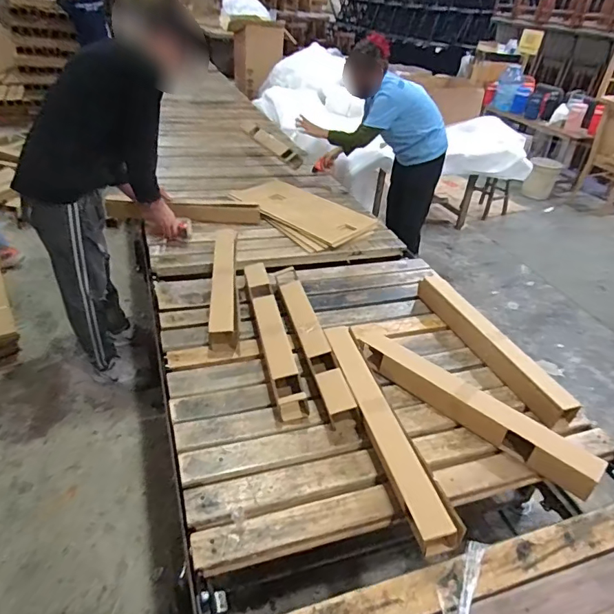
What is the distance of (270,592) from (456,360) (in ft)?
2.991

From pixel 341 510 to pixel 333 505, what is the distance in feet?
0.070

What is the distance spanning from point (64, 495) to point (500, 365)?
1.511 metres

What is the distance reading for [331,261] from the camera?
6.378ft

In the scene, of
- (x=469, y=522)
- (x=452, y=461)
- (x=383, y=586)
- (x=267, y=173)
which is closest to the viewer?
(x=383, y=586)

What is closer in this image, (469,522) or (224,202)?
(469,522)

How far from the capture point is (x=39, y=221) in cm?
163.4

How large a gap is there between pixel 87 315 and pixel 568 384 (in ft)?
7.442

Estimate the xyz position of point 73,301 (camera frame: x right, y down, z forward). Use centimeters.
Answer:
(-82.4, -1.8, 165.1)

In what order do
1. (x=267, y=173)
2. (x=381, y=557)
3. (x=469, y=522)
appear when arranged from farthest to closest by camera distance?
(x=267, y=173), (x=469, y=522), (x=381, y=557)

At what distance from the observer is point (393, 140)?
90.39 inches

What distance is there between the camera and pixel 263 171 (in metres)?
2.660

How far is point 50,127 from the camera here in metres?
1.469

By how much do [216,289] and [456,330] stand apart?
2.758ft

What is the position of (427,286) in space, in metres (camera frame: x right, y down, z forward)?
(0.466, -0.082, 1.819)

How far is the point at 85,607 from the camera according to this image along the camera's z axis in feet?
4.341

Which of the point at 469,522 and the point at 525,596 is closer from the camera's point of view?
the point at 525,596

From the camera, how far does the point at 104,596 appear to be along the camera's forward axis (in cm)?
135.8

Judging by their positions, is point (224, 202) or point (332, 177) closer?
point (224, 202)

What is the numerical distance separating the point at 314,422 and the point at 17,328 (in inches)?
63.82

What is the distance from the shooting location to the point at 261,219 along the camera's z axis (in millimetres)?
2116

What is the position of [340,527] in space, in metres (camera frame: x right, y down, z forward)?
(0.073, 0.483, 1.027)

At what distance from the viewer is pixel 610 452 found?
1258 millimetres
